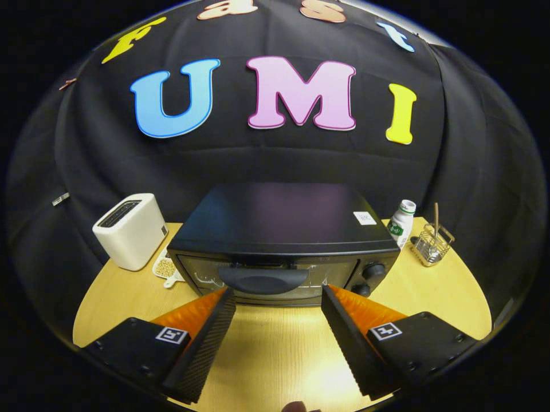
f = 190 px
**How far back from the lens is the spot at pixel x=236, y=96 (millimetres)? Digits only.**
529

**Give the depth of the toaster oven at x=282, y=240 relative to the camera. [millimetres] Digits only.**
227

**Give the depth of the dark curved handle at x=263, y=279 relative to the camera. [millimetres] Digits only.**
191

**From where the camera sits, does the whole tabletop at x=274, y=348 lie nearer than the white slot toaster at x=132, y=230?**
Yes.

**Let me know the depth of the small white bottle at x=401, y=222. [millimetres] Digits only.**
358

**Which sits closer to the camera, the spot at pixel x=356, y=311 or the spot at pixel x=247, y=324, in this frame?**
spot at pixel x=356, y=311

